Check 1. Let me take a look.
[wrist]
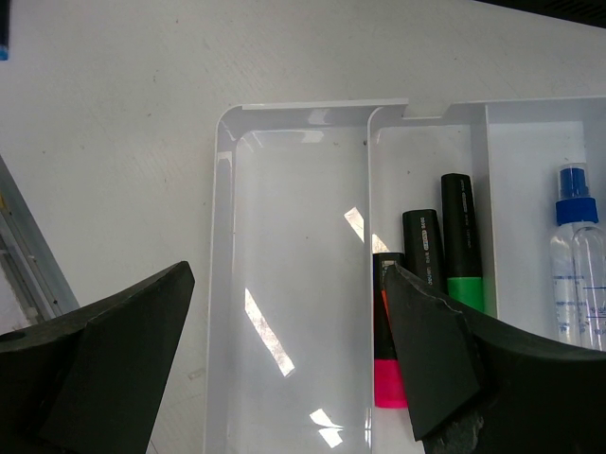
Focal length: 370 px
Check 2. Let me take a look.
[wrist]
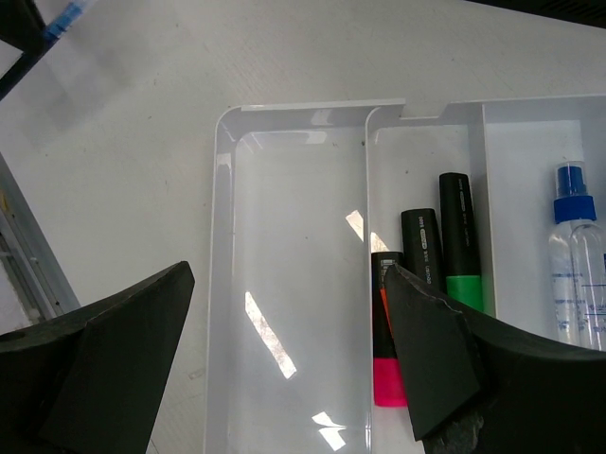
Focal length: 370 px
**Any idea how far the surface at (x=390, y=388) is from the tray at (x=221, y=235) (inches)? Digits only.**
6.2

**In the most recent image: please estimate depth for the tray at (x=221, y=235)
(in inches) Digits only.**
10.7

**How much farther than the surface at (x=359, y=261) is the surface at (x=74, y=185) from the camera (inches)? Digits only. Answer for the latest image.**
1.7

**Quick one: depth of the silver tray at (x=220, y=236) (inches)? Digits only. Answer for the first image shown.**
10.6

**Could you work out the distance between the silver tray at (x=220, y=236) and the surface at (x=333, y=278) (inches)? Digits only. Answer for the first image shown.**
3.5

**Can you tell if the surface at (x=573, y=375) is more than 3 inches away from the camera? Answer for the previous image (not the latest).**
No

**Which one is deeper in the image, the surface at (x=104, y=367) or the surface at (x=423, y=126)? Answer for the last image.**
surface at (x=423, y=126)

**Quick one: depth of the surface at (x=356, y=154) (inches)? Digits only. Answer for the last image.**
11.5

